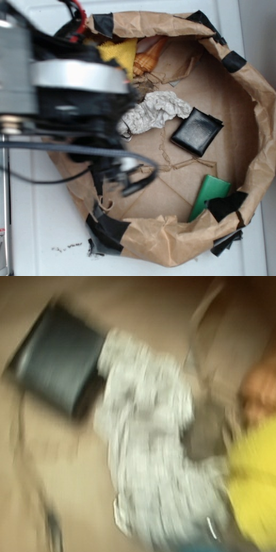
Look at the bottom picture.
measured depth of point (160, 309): 0.213 m
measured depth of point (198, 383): 0.198 m
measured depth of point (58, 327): 0.190 m
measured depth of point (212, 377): 0.198 m
